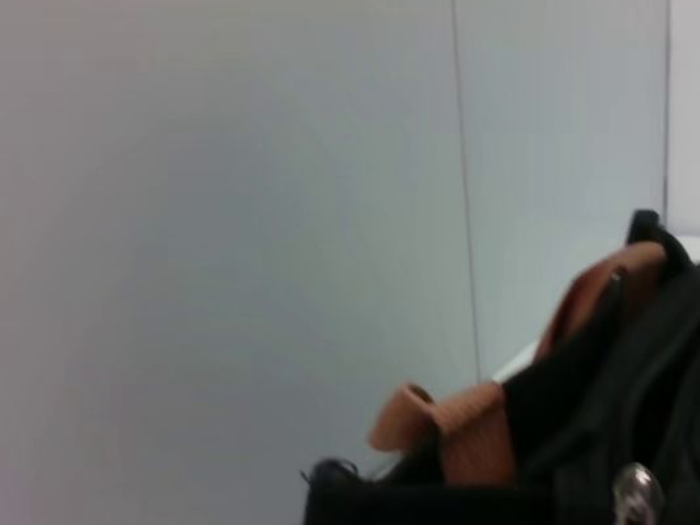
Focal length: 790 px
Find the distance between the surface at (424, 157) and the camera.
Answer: 52.9 cm
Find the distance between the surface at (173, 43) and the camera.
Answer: 35.7 cm
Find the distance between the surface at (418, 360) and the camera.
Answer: 56.4 cm
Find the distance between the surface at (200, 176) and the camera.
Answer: 38.1 cm
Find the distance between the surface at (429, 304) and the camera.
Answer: 56.6 cm
